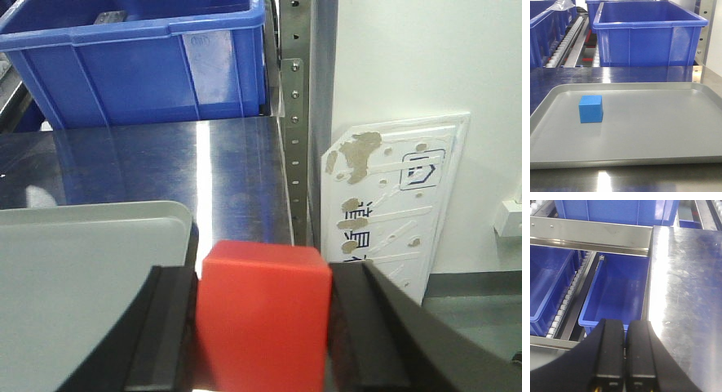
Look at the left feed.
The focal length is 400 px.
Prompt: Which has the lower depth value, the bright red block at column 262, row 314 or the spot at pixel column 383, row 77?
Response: The bright red block at column 262, row 314 is closer.

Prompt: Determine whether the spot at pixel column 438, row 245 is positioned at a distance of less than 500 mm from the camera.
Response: nope

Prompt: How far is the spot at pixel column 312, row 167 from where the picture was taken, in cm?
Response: Approximately 95.6 cm.

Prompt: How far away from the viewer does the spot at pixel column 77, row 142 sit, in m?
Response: Estimated at 0.599 m.

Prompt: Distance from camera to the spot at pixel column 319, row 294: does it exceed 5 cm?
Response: yep

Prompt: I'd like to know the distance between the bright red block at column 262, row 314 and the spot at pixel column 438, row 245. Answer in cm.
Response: About 110.1 cm, straight-line.

